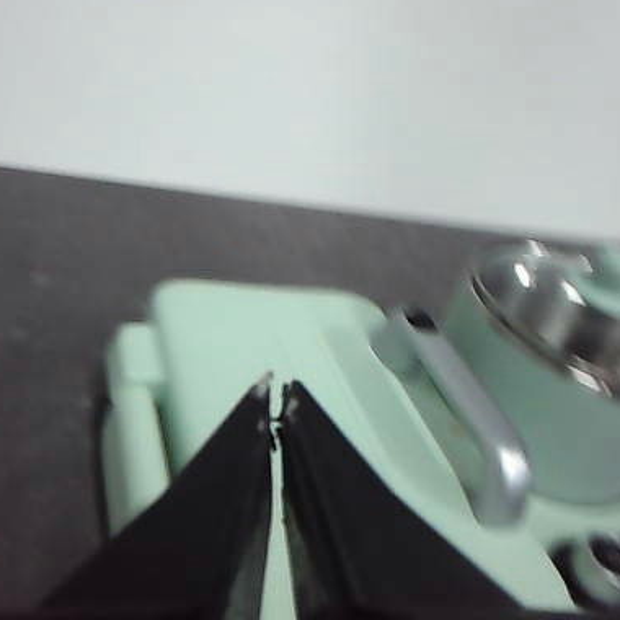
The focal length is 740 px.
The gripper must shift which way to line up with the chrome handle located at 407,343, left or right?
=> Right, no doubt.
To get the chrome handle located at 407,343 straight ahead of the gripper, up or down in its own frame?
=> Move down.
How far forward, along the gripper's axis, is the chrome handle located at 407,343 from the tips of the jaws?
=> 0.274 m ahead.
